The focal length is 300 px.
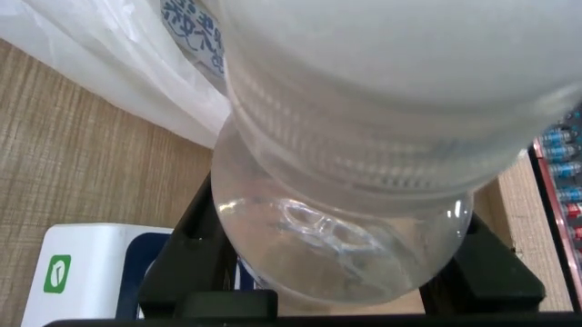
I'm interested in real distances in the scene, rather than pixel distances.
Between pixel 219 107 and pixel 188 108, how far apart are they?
20mm

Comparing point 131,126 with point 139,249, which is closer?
point 139,249

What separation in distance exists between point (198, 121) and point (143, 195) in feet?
0.224

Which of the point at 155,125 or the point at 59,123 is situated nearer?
the point at 59,123

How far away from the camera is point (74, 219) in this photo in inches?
6.84

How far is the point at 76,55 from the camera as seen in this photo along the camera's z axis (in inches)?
6.50

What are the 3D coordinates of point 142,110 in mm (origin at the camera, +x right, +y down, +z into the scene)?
(-101, -36, 205)

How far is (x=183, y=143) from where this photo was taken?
25.2 cm

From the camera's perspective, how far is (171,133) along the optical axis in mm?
243

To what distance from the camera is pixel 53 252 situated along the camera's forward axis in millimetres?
150

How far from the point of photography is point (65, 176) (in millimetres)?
174

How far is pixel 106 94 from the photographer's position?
0.189 m

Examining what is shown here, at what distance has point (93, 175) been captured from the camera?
18.7 cm

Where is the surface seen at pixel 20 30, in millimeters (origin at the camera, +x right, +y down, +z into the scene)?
(-134, -66, 148)

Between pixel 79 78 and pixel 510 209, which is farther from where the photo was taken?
pixel 510 209

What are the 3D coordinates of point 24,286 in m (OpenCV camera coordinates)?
(-0.134, 0.063, 0.150)

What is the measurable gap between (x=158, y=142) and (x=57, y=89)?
72mm

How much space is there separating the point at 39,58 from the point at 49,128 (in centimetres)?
3.8

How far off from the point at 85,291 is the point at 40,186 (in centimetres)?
7.0

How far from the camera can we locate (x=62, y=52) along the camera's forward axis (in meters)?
0.161
